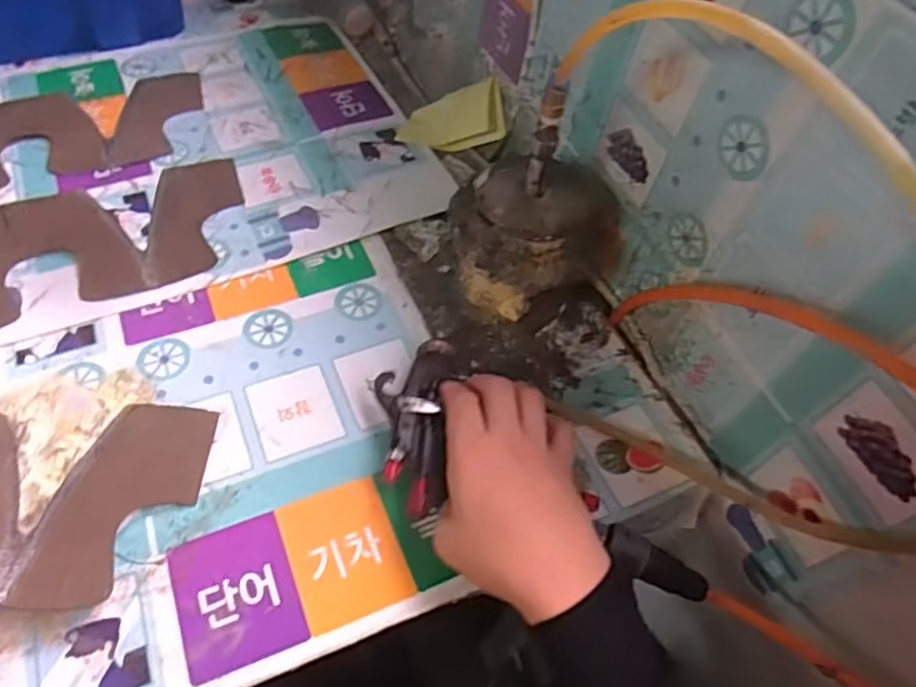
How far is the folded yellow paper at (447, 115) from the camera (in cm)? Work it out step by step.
Opposite edges: (396, 138), (503, 98)
Physical span ~ 11.4 cm
Span in pixels = sqrt((503 - 396)**2 + (138 - 98)**2) = 114 px
Focal length ~ 670 px
Depth = focal length * physical span / span in pixels = 670 * 11.4 / 114 = 67.0 cm
